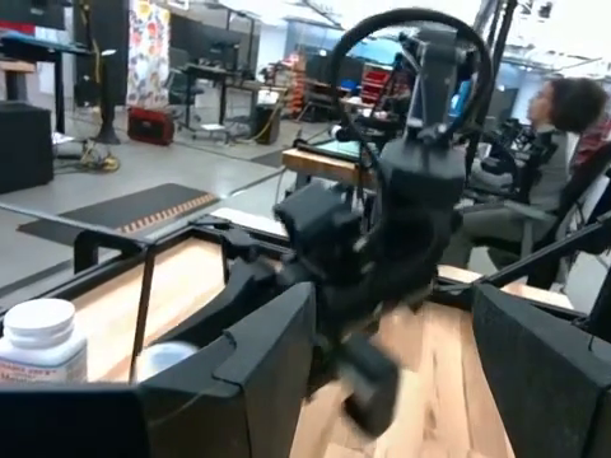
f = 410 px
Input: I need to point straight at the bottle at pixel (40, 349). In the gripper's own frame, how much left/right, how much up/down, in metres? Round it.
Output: It's 0.24 m left and 0.12 m down in the gripper's frame.
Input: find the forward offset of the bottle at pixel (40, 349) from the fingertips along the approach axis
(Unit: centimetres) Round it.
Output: About 14 cm.
